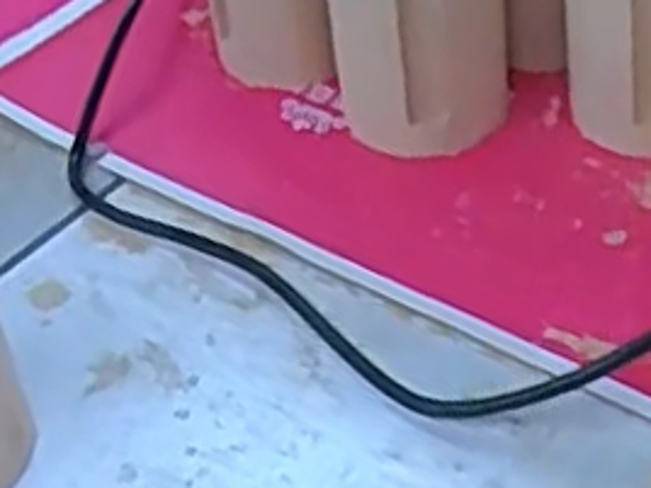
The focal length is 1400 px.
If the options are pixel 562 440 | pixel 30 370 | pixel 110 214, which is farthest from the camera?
pixel 110 214

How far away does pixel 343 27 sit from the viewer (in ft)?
2.096

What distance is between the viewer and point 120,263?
0.628 meters

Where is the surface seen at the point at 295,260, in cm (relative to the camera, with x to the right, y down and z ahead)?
(-1.3, 0.7, 61.1)

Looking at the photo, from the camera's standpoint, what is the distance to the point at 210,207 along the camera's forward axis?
650 millimetres

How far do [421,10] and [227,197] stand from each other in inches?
5.09

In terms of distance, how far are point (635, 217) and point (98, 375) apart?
0.241 metres

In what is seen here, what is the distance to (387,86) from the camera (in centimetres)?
63.7

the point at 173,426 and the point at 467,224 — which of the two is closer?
the point at 173,426

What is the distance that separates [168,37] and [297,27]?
8.7cm

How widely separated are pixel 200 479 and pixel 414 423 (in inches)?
3.29

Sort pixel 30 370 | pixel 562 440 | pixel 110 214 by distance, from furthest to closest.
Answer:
pixel 110 214 → pixel 30 370 → pixel 562 440

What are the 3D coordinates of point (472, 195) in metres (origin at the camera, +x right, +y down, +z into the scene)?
(0.066, -0.022, 0.631)

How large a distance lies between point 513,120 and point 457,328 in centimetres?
13.9

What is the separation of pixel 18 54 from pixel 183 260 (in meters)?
0.200

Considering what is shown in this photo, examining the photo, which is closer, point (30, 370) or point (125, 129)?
point (30, 370)

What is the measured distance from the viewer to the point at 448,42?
24.25 inches

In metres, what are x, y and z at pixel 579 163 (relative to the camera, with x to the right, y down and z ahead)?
(0.116, -0.037, 0.641)

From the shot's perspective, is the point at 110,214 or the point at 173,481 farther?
the point at 110,214

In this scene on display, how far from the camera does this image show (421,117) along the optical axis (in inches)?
25.24

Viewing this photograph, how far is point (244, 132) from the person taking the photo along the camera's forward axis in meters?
0.688

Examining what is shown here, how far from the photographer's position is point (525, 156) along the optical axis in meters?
0.648

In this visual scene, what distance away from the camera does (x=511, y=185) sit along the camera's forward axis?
63.3 centimetres
